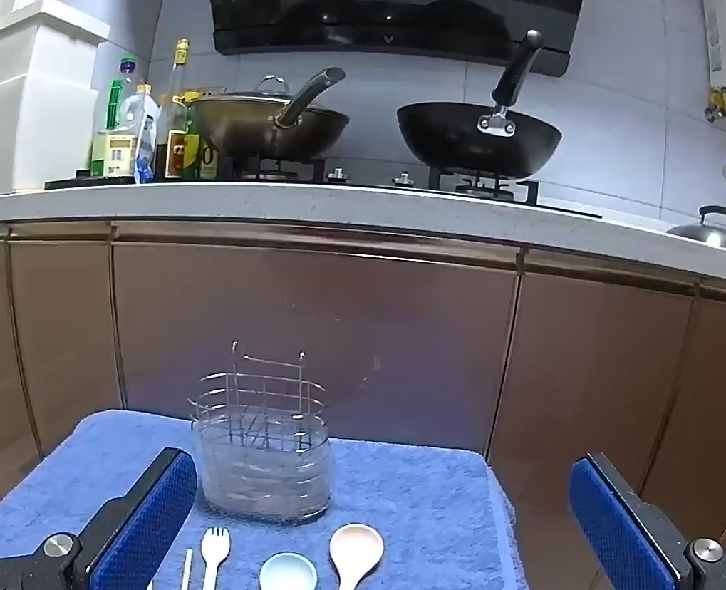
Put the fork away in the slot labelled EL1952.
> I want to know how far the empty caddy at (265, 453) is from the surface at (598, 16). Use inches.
Approximately 49.8 in
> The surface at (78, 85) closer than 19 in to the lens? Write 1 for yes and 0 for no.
0
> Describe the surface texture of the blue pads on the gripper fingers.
The blue pads have a fine, grid-like textured surface.
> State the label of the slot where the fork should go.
EL1952
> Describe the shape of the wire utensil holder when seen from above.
It is a rounded oval.
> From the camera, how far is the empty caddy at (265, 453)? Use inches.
Approximately 15.5 in
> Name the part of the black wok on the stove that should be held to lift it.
Handle
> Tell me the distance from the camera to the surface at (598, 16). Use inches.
Approximately 34.9 in
